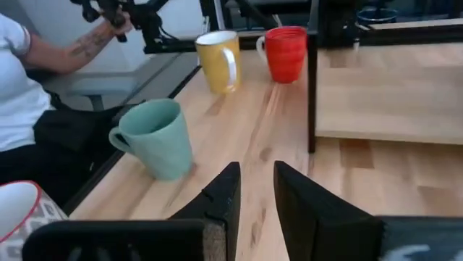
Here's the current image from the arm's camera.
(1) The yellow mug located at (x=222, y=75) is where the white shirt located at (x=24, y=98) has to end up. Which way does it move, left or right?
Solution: right
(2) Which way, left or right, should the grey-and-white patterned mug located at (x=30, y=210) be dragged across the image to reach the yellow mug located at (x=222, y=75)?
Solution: right
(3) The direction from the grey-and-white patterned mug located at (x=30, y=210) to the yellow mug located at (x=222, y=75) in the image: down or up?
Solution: up
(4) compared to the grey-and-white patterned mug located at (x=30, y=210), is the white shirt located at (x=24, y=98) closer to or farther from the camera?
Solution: farther
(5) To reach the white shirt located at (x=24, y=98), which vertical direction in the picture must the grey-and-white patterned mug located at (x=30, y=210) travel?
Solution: up
